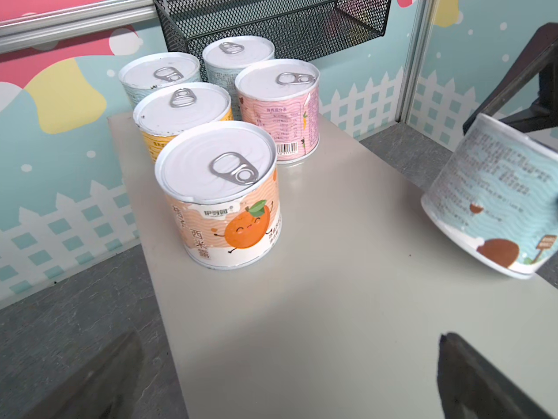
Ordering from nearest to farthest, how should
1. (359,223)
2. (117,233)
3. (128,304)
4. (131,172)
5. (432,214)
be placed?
1. (432,214)
2. (359,223)
3. (131,172)
4. (128,304)
5. (117,233)

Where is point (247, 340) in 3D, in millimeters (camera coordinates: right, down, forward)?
(-17, 68, 174)

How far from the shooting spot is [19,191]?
0.535 m

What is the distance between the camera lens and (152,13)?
446mm

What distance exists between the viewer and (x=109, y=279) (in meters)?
0.628

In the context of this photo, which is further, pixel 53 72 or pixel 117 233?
pixel 117 233

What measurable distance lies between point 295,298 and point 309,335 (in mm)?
23

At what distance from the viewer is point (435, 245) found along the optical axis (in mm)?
206

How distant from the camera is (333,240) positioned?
21.5cm

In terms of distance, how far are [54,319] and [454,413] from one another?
27.33 inches

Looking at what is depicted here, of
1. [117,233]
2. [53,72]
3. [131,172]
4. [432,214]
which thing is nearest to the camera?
[432,214]

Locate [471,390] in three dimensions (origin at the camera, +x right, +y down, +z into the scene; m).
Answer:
(0.048, 0.042, 0.076)

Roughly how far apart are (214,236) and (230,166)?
4.1 centimetres

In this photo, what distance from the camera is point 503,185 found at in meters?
0.155

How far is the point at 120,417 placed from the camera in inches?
3.67

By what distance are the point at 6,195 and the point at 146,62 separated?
0.434m

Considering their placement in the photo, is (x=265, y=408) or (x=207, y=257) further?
(x=207, y=257)

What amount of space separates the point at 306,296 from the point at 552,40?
8.39 inches

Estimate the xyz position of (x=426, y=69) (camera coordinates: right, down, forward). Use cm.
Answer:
(43.1, -38.3, 82.3)

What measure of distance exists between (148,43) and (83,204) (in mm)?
326

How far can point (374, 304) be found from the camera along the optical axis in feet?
0.600

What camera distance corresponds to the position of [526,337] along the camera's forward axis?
0.164 meters

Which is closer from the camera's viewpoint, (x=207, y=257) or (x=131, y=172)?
(x=207, y=257)
